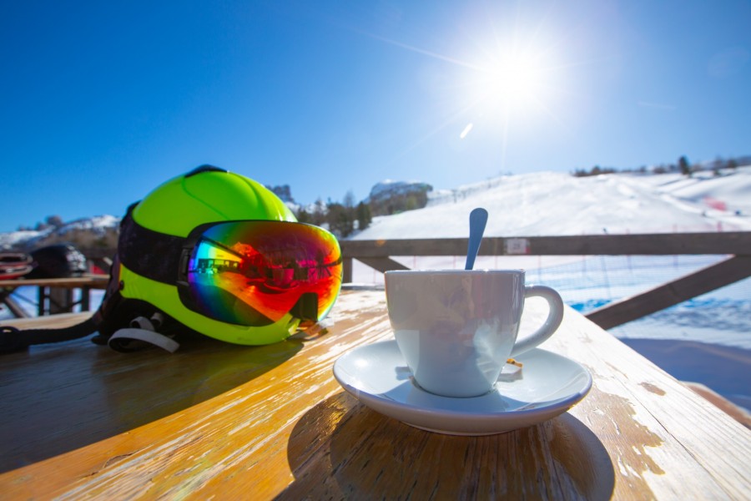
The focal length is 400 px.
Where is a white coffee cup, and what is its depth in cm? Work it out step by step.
Pixel: (462, 325)
Edge pixels: (394, 328), (562, 316)
Size in the image = √((562 − 394)² + (328 − 316)²) = 168 px
Real size ≈ 10.0 cm
Depth = focal length × real size ÷ size in the image = 400 × 10.0 ÷ 168 = 23.8 cm
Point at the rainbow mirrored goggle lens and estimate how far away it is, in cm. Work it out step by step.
Pixel: (259, 272)
Edge pixels: (181, 272), (341, 270)
Size in the image = √((341 − 181)² + (272 − 270)²) = 160 px
Real size ≈ 15.4 cm
Depth = focal length × real size ÷ size in the image = 400 × 15.4 ÷ 160 = 38.5 cm
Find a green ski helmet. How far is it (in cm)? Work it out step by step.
Pixel: (224, 217)
Edge pixels: (122, 225), (337, 294)
Size in the image = √((337 − 122)² + (294 − 225)²) = 226 px
Real size ≈ 22.8 cm
Depth = focal length × real size ÷ size in the image = 400 × 22.8 ÷ 226 = 40.4 cm
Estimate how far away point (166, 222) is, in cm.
40.7
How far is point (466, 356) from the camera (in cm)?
23.2
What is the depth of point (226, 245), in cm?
37.4
